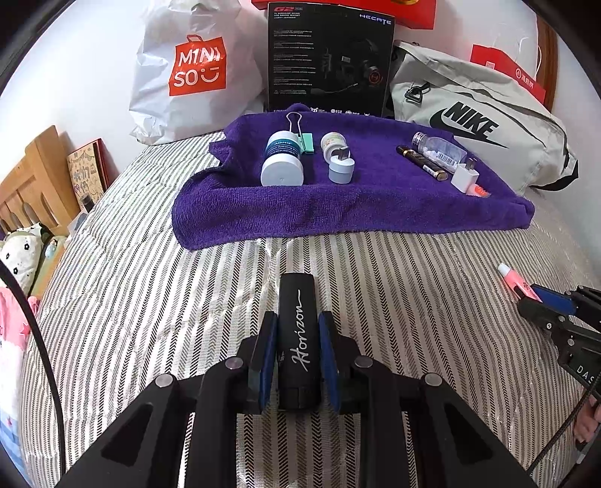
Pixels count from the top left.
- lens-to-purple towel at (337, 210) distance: 15.4 cm
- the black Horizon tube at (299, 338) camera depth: 11.0 cm
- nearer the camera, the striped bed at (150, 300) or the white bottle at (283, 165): the striped bed
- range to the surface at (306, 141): 24.5 cm
